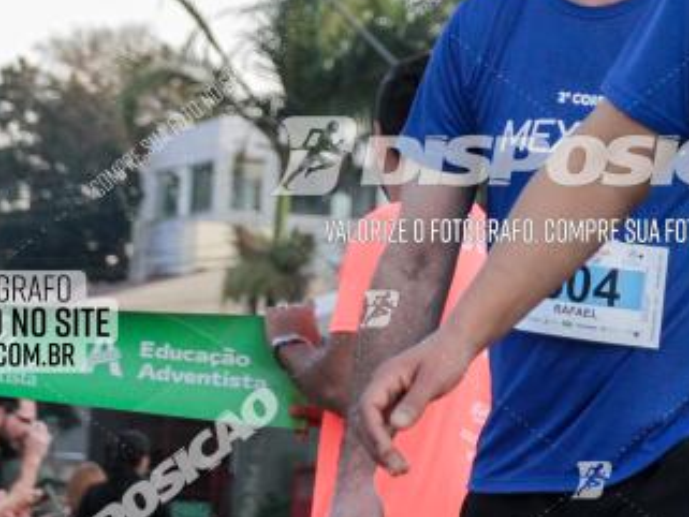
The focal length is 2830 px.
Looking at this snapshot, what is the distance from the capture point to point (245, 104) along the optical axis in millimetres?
42039

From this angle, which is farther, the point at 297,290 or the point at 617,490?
the point at 297,290

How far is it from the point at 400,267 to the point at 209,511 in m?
48.3

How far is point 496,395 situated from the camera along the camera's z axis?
5388 mm

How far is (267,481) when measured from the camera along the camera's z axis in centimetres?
5262

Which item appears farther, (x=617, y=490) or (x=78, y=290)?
(x=78, y=290)

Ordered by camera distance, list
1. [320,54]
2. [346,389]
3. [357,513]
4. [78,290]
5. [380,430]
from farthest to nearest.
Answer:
[320,54], [78,290], [346,389], [357,513], [380,430]

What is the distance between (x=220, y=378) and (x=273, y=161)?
84.7ft

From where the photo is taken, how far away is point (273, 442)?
52.1 meters

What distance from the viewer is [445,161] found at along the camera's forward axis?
5336mm

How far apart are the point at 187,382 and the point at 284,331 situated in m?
15.2

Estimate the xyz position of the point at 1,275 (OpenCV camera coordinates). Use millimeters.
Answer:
(-2252, 111, 18868)

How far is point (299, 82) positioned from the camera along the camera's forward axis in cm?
3933

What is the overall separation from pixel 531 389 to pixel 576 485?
0.80 feet

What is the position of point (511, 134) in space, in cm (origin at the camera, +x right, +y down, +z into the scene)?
(32, -24, 539)

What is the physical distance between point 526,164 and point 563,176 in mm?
1346

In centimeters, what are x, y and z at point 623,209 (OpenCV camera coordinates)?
(40, -7, 400)

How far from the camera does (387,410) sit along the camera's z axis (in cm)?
373

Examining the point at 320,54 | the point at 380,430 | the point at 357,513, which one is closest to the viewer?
the point at 380,430

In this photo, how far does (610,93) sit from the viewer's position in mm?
4083

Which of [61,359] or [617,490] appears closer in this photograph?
[617,490]

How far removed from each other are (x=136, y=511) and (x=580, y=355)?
9.48 m

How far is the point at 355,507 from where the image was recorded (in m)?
4.67
